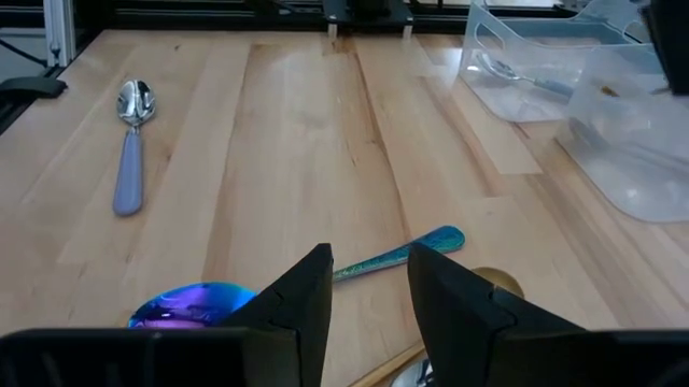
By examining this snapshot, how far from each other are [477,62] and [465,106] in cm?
6.0

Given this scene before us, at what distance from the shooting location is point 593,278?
0.232 m

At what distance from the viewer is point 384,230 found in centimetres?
25.1

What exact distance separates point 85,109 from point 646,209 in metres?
0.507

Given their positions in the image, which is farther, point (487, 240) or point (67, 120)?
point (67, 120)

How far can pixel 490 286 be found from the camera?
7.6 cm

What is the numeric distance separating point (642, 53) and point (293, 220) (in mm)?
332

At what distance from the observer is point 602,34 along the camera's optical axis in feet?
1.500

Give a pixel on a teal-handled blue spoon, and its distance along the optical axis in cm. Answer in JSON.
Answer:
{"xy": [393, 258], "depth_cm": 23.1}

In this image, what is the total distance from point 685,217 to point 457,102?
217 mm

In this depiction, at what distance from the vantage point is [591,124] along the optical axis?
29.8cm

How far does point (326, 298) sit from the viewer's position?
85 millimetres

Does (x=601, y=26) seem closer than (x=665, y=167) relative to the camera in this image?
No

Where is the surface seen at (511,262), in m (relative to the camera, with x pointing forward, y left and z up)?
(0.238, -0.116, -0.046)

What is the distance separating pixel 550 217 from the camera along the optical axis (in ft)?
0.881

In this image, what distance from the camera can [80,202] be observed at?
0.255 metres

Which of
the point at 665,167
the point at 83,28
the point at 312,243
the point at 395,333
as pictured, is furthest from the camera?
the point at 83,28

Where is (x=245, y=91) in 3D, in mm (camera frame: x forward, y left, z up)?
(375, 104, 111)
